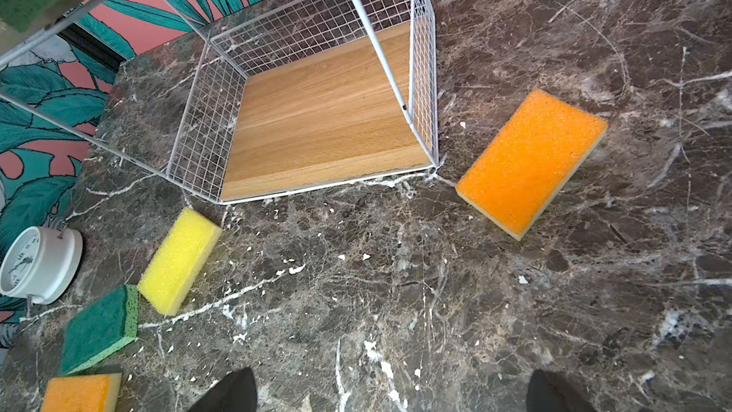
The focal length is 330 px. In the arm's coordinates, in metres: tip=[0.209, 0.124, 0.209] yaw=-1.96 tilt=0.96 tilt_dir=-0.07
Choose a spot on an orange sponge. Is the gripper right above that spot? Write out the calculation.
Orange sponge: at (533, 162)
Where the gripper would land: (489, 370)
Offset right in the picture ≈ 0.060 m
Offset up in the picture ≈ 0.152 m
Picture right, in the arm's axes = (cos(yaw), sin(yaw)) = (cos(-1.96), sin(-1.96)) = (-0.379, -0.925)
Picture up, in the arm's axes = (-sin(yaw), cos(yaw)) = (0.925, -0.379)
Move = offset right · picture right + offset up · picture up = 0.060 · (-0.379, -0.925) + 0.152 · (0.925, -0.379) = (0.118, -0.113) m
New position = tip + move = (0.209, 0.124) + (0.118, -0.113) = (0.327, 0.011) m
Length of the move = √(0.118² + (-0.113)²) = 0.163 m
Lined up (within 0.02 m)? 0.163 ≥ 0.02, so no
